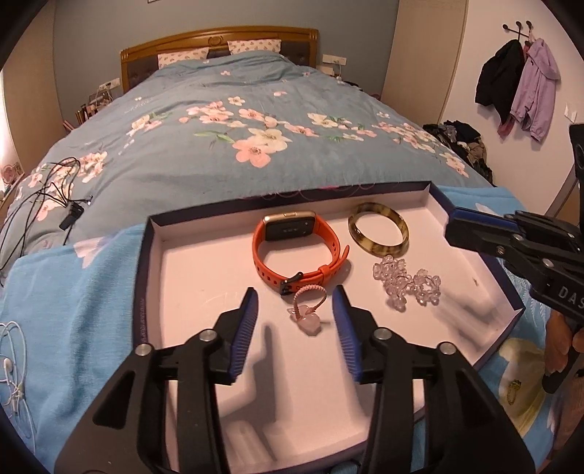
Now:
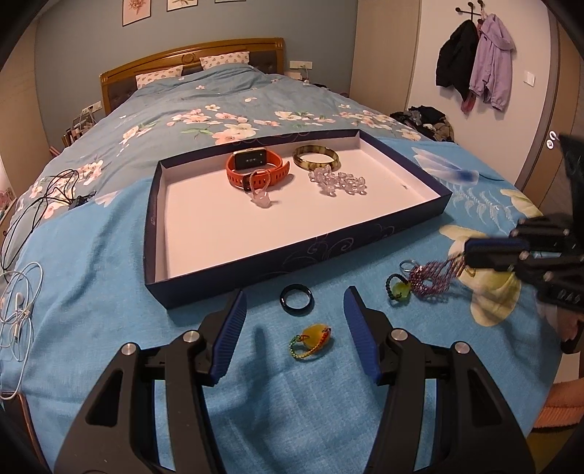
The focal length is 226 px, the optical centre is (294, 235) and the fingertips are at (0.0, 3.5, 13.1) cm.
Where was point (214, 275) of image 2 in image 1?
out of view
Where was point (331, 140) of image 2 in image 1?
[395, 195]
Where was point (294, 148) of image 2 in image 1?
[351, 206]
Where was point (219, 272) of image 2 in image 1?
out of view
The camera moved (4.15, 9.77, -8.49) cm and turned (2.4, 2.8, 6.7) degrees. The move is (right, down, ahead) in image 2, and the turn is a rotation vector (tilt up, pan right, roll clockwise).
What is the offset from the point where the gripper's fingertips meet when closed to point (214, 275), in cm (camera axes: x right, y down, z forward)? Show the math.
In image 1: out of view, so can't triangulate
Depth ~ 13.2 cm
Right of the camera ~ -5.0 cm
Down from the camera ~ 2.5 cm
From the fingertips = (right, down, depth) - fingertips = (-5.0, 2.5, 13.2) - (0.0, 3.5, 13.1) = (-5.0, -1.0, 0.1) cm
Between the fingers? maybe
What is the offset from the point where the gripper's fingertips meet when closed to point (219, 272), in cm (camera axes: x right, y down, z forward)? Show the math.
In image 1: out of view, so can't triangulate
Depth ~ 13.3 cm
Right of the camera ~ -4.6 cm
Down from the camera ~ 2.4 cm
From the fingertips = (right, down, depth) - fingertips = (-4.6, 2.4, 13.3) - (0.0, 3.5, 13.1) = (-4.6, -1.1, 0.2) cm
Between the fingers? maybe
